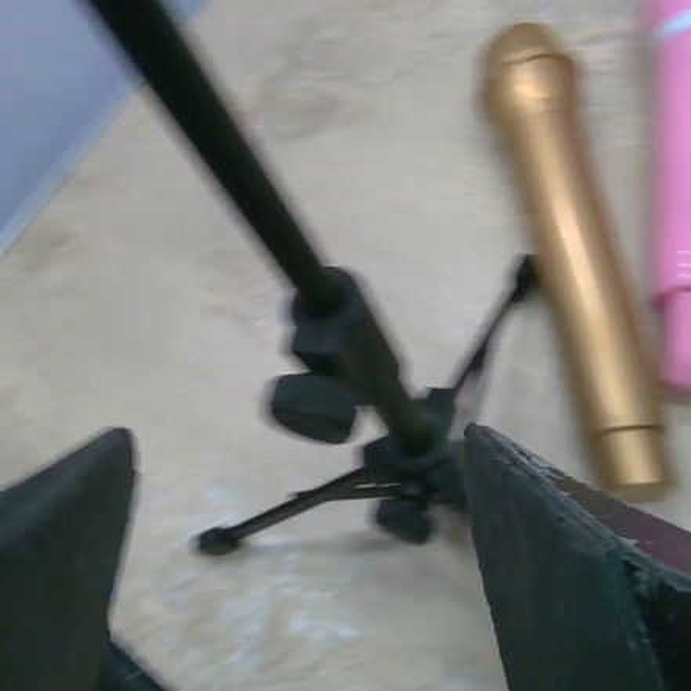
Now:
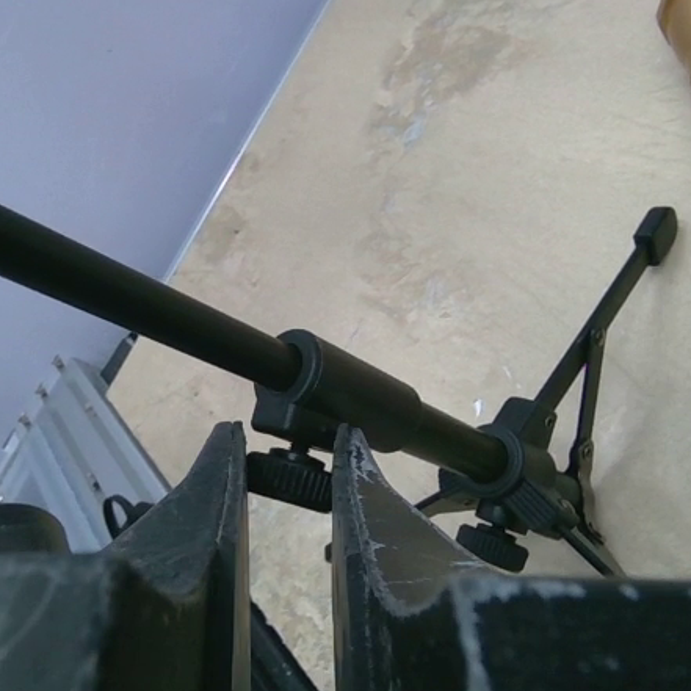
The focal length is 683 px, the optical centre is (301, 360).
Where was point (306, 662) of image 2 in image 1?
[158, 659]
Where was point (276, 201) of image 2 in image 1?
[108, 217]
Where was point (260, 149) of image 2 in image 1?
[89, 169]
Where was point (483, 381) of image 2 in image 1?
hidden
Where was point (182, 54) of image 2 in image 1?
[9, 63]
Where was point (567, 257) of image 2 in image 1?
[403, 276]
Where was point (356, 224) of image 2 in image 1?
[199, 242]
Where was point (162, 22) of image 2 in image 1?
out of view
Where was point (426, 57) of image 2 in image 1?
[267, 107]
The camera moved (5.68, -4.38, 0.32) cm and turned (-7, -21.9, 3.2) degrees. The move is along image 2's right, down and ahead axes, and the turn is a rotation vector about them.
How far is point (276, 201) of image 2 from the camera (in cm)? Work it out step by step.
Same point in image 1: (108, 217)
Lens distortion: small
Corrected for the turn = (108, 217) rotated by (7, 21.9, -3.2) degrees = (363, 137)
Disparity in x = 363 − 276 = 87 px
Pixels from centre = 363 − 301 = 62 px
Depth = (focal length × move right − pixels from centre × move ahead) ÷ disparity = (683 × 5.68 − 62 × 0.32) ÷ 87 = (3879.44 − 19.84) ÷ 87 = 3859.6 ÷ 87 = 44.4 cm
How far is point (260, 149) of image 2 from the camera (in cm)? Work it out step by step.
Same point in image 1: (89, 169)
Lens distortion: small
Corrected for the turn = (89, 169) rotated by (7, 21.9, -3.2) degrees = (341, 91)
Disparity in x = 341 − 260 = 81 px
Pixels from centre = 341 − 301 = 40 px
Depth = (focal length × move right − pixels from centre × move ahead) ÷ disparity = (683 × 5.68 − 40 × 0.32) ÷ 81 = (3879.44 − 12.8) ÷ 81 = 3866.64 ÷ 81 = 47.7 cm
